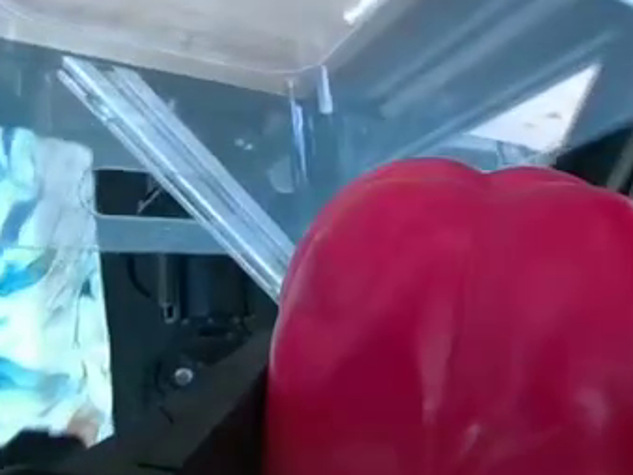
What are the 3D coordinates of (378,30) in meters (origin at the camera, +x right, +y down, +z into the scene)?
(0.027, -0.086, 0.255)

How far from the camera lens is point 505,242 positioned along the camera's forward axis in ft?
0.241

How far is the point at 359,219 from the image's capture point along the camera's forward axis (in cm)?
7.9

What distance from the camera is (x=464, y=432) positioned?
71mm

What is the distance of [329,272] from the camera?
0.079 meters

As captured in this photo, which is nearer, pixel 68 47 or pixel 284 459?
pixel 284 459

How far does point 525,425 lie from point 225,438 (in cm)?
3.6

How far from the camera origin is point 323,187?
29.3 centimetres

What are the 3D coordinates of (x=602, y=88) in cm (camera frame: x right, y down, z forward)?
(7.9, -4.1, 15.6)

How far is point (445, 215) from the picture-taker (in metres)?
0.076

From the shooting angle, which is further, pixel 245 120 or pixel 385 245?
pixel 245 120

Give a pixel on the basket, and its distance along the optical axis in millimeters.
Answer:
[331, 27], 247 millimeters

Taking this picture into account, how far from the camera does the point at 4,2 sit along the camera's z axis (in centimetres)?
23.2

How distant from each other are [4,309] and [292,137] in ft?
4.585

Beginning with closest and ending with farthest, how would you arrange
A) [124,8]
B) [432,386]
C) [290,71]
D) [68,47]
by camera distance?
[432,386] → [124,8] → [68,47] → [290,71]

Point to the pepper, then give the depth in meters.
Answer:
(488, 365), 0.071 meters

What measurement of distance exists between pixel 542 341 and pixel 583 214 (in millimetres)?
18

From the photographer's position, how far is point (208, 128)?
287mm
